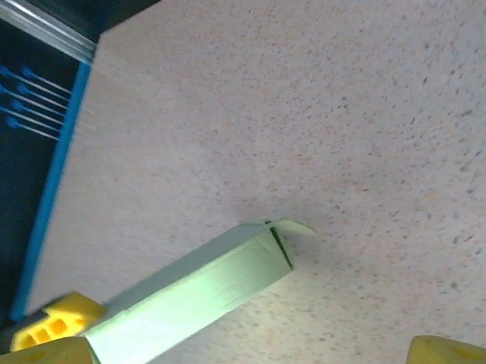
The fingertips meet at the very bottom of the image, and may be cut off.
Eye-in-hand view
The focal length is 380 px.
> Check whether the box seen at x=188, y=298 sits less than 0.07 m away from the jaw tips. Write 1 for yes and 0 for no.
0
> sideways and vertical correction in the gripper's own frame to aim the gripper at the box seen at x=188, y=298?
left: 0.038 m and down: 0.089 m
